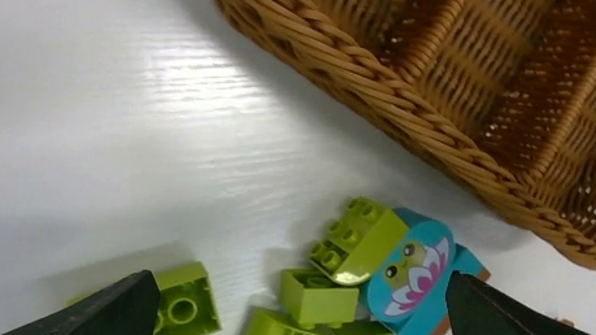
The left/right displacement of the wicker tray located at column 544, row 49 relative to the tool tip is 14 cm right.
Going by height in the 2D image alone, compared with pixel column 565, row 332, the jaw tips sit higher.
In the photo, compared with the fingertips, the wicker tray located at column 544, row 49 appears higher.
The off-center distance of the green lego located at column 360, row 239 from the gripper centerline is 3 cm right.
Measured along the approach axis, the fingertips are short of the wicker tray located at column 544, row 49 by 18 cm.
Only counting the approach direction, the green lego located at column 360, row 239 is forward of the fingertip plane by 8 cm.
